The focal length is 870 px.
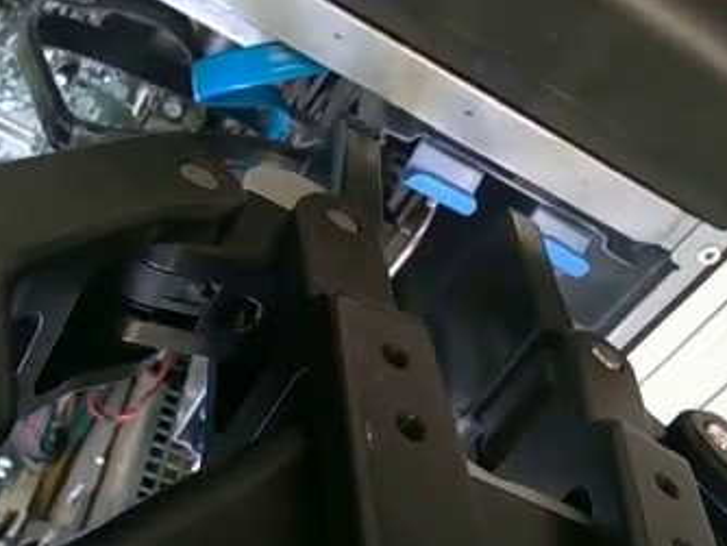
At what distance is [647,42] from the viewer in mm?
151

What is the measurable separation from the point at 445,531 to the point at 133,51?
10.82 inches

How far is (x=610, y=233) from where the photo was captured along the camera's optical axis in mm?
191

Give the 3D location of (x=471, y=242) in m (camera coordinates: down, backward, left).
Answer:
(-0.006, -0.178, -0.022)

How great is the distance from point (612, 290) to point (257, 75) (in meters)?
0.096

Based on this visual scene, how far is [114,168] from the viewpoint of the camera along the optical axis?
112mm

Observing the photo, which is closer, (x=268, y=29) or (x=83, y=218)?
(x=83, y=218)

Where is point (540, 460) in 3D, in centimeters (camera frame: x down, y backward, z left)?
(2.7, -12.3, -2.5)

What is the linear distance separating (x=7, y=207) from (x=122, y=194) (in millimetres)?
17

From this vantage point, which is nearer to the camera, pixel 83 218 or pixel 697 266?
pixel 83 218

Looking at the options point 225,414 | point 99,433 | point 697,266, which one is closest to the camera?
point 225,414

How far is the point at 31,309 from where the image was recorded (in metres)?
0.097

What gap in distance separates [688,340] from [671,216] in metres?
0.265

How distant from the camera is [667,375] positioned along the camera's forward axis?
42.9 centimetres

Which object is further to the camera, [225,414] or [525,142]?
[525,142]

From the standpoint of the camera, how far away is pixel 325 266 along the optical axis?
0.376 ft

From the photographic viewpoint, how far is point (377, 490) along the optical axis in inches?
3.08

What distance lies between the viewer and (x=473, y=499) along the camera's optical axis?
83mm

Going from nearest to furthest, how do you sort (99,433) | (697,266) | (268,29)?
(268,29) → (697,266) → (99,433)

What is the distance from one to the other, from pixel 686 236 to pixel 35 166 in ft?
0.418

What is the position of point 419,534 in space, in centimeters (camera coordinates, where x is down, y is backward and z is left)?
(2.3, -7.6, -0.5)

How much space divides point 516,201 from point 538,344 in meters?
0.059

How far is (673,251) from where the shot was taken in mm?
177
